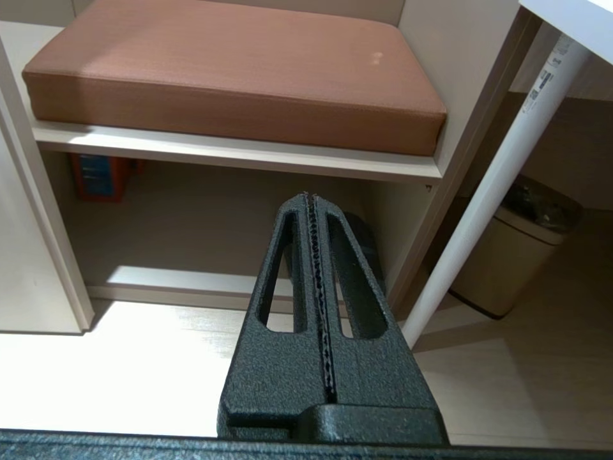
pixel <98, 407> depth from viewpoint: 0.732 m
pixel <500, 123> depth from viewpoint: 0.678 m
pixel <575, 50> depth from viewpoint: 0.479 m
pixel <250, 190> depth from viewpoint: 1.144 m
